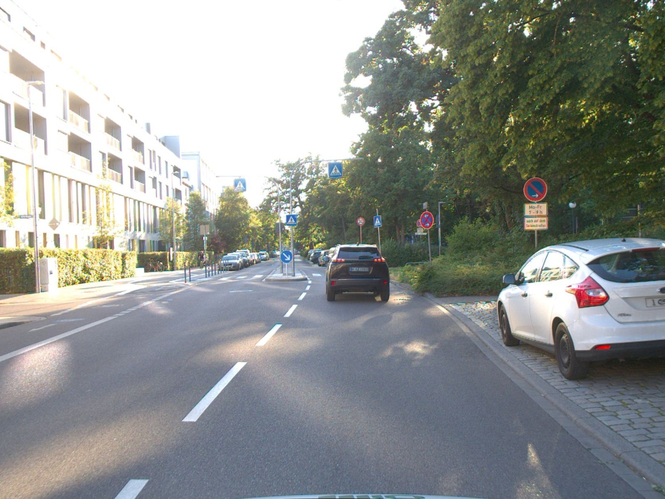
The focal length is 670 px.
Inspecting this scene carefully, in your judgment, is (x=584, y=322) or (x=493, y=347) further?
(x=493, y=347)

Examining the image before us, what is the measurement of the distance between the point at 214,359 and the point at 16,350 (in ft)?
14.2

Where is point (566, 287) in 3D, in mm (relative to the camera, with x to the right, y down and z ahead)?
(2658, 406, 7621)

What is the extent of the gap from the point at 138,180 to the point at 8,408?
220 ft

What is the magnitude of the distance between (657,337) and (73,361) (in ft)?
24.9

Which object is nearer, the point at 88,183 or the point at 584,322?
the point at 584,322

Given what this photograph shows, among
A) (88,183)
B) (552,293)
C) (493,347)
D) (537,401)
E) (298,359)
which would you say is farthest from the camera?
(88,183)

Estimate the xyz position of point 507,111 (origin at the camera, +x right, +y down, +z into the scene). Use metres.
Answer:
(3.93, -2.96, 15.02)

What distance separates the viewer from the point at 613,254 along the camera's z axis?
732cm

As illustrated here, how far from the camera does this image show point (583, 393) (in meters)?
6.83

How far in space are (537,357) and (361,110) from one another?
19.3 m

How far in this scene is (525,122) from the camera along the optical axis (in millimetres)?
15119

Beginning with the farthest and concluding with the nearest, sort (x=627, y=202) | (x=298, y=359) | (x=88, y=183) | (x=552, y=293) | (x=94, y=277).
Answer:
(x=88, y=183) > (x=94, y=277) > (x=627, y=202) > (x=298, y=359) > (x=552, y=293)

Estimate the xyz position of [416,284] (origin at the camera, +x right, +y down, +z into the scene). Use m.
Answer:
(2.76, 1.08, 22.02)

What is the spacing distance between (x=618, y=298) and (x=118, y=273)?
40182 mm

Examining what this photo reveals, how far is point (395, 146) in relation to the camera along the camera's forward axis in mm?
50974

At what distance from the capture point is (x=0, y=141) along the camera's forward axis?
117 ft

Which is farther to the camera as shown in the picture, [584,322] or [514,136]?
[514,136]

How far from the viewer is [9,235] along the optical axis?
1442 inches

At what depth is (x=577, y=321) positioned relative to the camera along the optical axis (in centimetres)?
725

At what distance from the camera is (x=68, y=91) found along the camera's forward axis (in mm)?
47168

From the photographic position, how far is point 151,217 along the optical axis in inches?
2921

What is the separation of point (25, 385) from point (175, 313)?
27.8 ft
